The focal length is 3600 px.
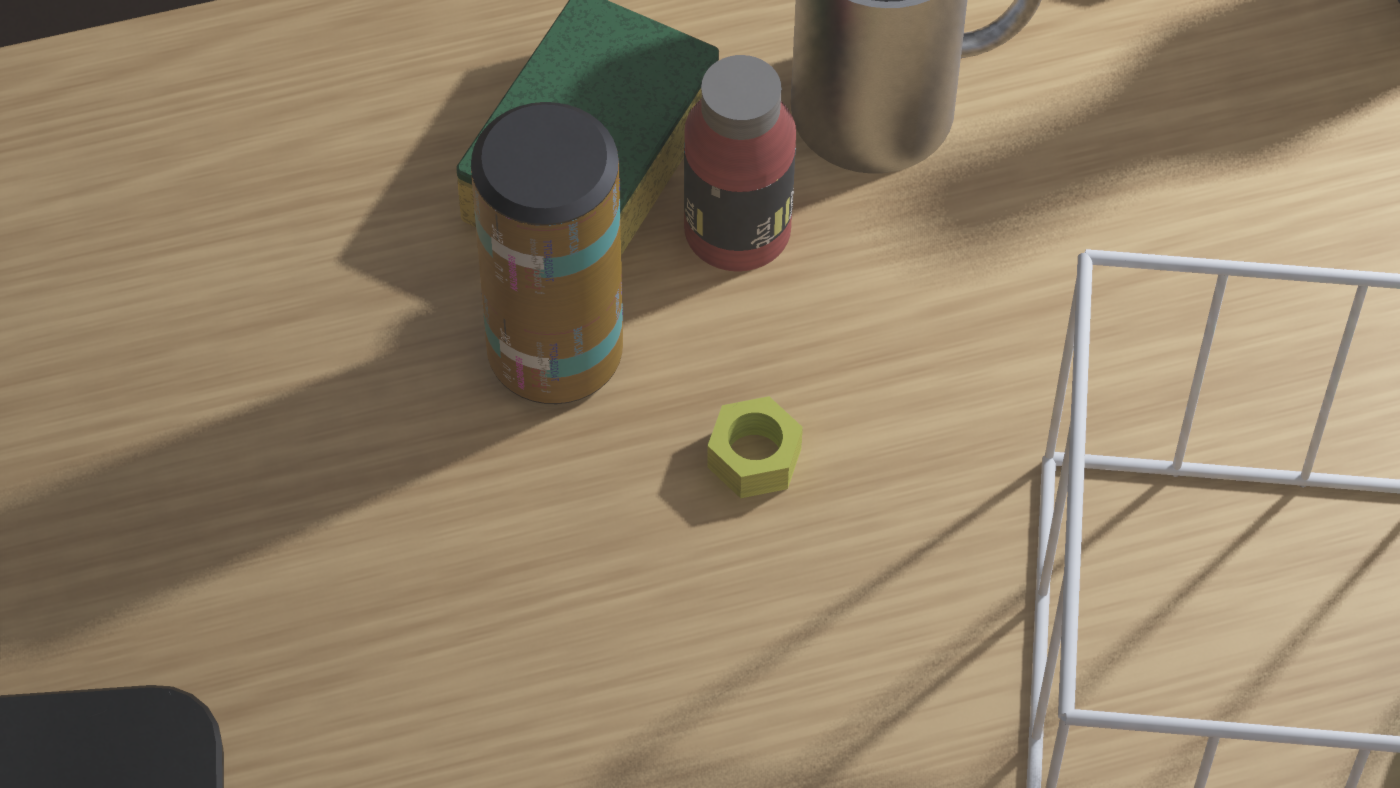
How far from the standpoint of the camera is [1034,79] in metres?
1.471

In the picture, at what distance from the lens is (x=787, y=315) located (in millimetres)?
1412

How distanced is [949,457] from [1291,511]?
0.131m

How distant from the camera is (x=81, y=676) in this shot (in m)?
1.330

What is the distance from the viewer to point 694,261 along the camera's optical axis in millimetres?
1425

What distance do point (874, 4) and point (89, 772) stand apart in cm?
40.6

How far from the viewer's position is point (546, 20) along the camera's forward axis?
148.5 centimetres

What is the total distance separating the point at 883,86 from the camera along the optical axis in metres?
1.395

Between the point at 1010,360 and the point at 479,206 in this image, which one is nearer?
the point at 479,206

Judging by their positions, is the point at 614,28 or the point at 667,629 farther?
the point at 614,28

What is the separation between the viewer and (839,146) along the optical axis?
143.6cm

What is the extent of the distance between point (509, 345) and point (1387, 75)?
0.388 meters

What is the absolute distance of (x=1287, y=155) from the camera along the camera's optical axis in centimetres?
145.2

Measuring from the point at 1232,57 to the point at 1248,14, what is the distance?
2.3 centimetres

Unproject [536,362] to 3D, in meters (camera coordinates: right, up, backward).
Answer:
(-0.062, 0.012, -1.361)

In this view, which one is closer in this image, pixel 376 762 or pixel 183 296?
pixel 376 762

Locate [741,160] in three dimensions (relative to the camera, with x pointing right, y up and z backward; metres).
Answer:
(0.016, 0.088, -1.362)
